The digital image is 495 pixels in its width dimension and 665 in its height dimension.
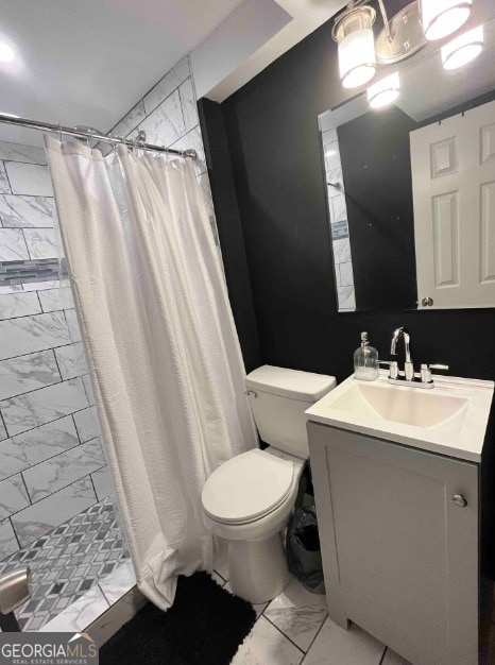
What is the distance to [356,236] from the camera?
1278 millimetres

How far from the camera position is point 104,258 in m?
1.24

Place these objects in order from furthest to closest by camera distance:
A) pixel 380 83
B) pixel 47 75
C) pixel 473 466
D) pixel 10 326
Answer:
pixel 10 326 > pixel 47 75 > pixel 380 83 > pixel 473 466

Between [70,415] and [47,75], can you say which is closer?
[47,75]

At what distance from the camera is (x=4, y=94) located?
4.75 feet

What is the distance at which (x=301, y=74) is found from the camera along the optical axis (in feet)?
4.17

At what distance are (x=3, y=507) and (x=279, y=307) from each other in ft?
6.38

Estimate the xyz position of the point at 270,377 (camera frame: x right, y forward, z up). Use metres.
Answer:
(0.12, 1.58, -0.23)

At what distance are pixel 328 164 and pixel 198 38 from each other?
81 cm

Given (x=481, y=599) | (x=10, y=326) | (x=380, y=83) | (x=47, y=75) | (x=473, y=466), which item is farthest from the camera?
(x=10, y=326)

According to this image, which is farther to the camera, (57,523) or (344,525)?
(57,523)

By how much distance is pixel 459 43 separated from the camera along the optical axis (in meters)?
0.91

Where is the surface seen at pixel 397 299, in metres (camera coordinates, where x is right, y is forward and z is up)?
(0.60, 1.21, 0.13)

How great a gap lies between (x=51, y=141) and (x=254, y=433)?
1.56 m

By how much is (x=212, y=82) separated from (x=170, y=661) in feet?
7.84

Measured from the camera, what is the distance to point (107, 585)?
135 cm

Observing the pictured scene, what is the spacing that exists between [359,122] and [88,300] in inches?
48.4

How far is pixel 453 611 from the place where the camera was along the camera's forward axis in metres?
0.84

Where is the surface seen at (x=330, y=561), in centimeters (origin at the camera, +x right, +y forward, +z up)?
(30, 111, -83)

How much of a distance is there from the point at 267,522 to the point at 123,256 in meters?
1.20

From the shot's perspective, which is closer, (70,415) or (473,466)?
(473,466)

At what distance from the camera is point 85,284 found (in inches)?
44.9

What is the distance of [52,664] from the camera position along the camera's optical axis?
31.0 inches
